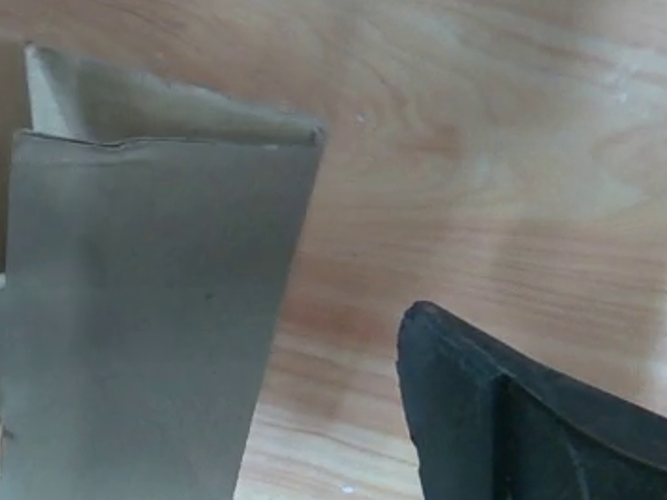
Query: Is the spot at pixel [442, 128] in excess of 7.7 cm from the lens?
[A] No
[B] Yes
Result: [B] Yes
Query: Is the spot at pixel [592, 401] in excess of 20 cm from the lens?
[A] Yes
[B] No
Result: [B] No
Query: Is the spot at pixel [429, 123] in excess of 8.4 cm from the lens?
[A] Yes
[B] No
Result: [A] Yes
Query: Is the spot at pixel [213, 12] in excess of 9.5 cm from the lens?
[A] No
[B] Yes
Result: [B] Yes
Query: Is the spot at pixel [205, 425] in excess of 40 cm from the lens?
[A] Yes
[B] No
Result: [B] No
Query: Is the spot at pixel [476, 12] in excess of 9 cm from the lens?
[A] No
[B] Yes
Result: [B] Yes
